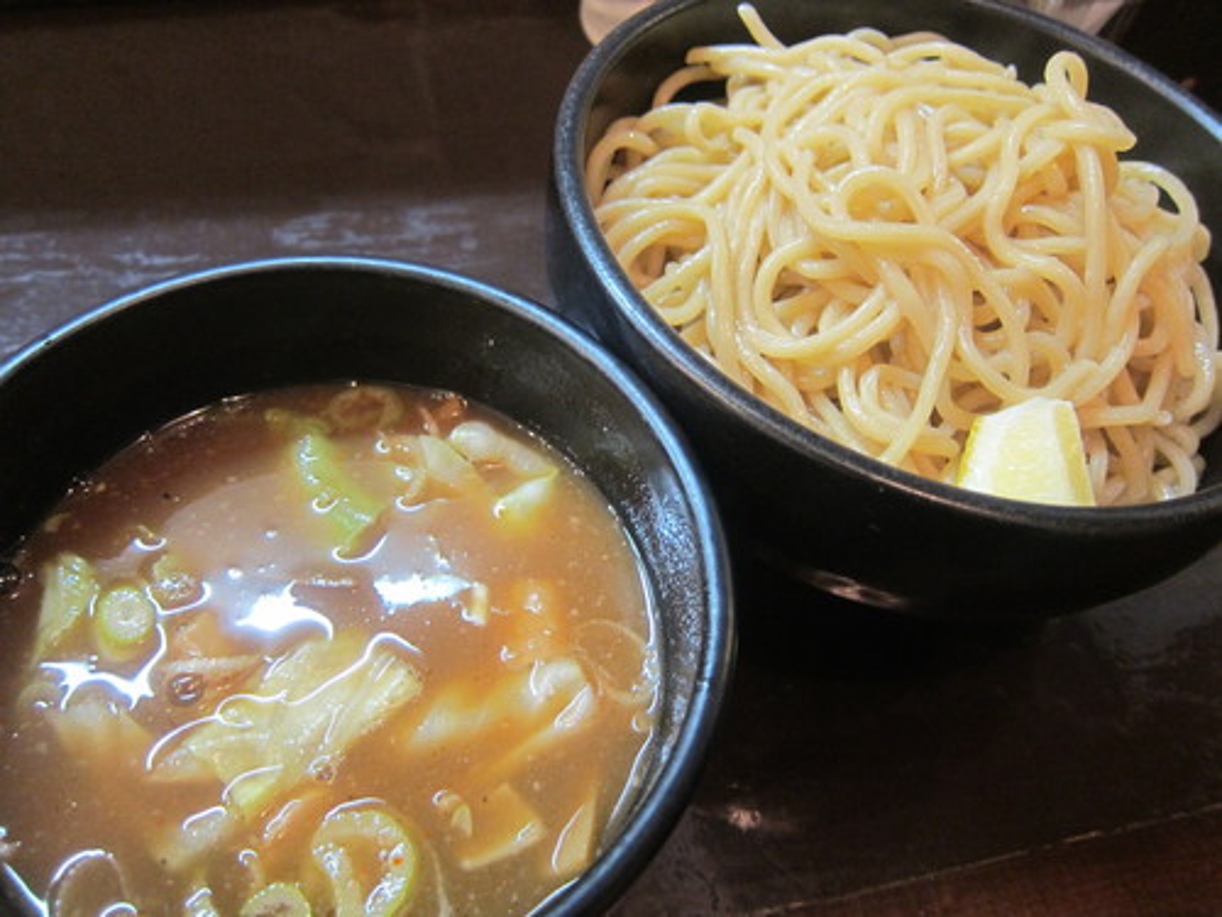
Distance between the lemon wedge at (1027, 456) and point (299, 646) please
In centimeters, please. Format: JSON
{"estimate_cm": 16.2}

How far does the camera sit from the chopped green onion at (333, 490)? In centimeters, please. Format: JSON
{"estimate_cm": 37.4}

How much distance lies between point (123, 223) and the chopped green onion at (333, 490), point to point? In centimeters, please. Format: JSON
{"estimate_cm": 16.0}

Compare the depth of point (455, 324) and point (123, 223); which is closer to the camera? Format: JSON
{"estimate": "point (455, 324)"}

At what distance from the camera does the lemon wedge appear? In centimeters, please. Format: JSON
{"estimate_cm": 36.2}

What is the distance between the camera and point (827, 514)? In centimeters, please. Format: JSON
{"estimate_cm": 35.3}

